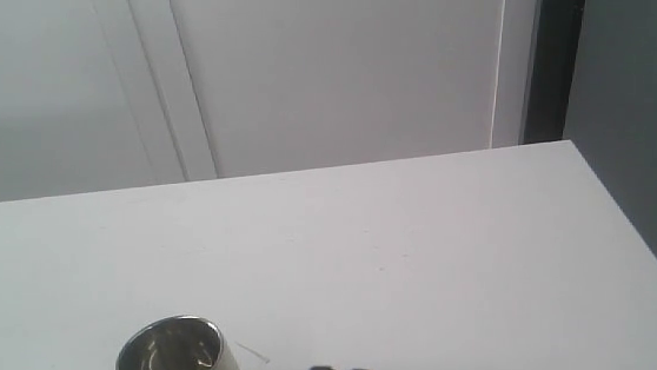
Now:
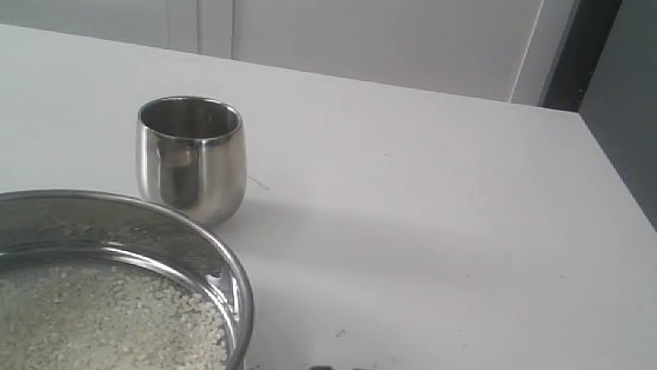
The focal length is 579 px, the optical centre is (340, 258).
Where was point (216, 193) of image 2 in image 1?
out of view
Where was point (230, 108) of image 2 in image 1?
[210, 325]
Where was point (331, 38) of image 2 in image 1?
[297, 90]
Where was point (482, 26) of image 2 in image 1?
[446, 42]
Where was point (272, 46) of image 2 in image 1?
[241, 112]
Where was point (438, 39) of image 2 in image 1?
[405, 65]
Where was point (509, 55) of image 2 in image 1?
[481, 63]
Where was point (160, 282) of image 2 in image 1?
out of view
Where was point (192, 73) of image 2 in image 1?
[167, 214]
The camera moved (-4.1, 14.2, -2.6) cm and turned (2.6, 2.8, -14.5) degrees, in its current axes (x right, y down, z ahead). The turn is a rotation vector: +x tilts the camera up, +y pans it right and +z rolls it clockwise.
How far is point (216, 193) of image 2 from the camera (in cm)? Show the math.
In image 1: out of view, so can't triangulate
Estimated depth ~ 39.7 cm
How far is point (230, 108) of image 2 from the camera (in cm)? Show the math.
In image 1: (210, 325)
Lens distortion: small
With the camera's turn undone = (210, 325) rotated by (-2.6, -2.8, 14.5) degrees = (163, 314)
Disparity in y = 314 - 108 = 206 px
Pixels from centre = 314 - 258 = 56 px
Depth = (focal length * move down - pixels from centre * move ahead) / disparity = (579 * 14.2 - 56 * (-2.6)) / 206 = (8221.8 - (-145.6)) / 206 = 8367.4 / 206 = 40.6 cm
